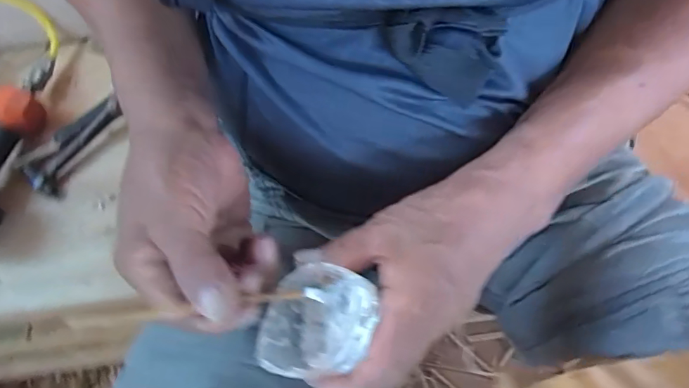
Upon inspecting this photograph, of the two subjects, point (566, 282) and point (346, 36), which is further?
point (566, 282)

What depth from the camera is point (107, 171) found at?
0.543m

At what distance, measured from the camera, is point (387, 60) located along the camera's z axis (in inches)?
10.17

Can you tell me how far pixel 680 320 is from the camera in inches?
11.78

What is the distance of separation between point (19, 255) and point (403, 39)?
1.665 feet

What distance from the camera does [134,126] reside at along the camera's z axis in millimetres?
253

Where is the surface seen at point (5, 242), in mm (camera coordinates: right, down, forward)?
(-379, 54, 517)

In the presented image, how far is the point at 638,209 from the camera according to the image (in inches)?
13.30

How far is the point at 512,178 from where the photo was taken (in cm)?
24.8

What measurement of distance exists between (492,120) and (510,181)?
0.049 meters

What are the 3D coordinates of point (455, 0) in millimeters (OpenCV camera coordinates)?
(51, -89, 212)

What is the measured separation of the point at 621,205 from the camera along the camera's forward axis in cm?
33.9

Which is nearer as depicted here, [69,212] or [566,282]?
[566,282]

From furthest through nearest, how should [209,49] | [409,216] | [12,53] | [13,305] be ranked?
[12,53] > [13,305] > [209,49] > [409,216]

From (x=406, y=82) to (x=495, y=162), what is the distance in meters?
0.065

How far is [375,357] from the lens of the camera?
0.711 ft

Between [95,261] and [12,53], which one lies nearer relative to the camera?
[95,261]

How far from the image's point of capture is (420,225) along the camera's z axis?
0.776 feet

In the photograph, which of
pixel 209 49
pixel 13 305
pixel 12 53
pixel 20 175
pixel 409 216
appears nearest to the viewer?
pixel 409 216

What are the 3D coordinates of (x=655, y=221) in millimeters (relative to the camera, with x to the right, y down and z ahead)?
(224, 20, 333)

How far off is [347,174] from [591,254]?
18.9 cm

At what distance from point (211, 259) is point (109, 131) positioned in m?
0.412

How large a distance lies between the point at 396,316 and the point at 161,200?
12.7 centimetres
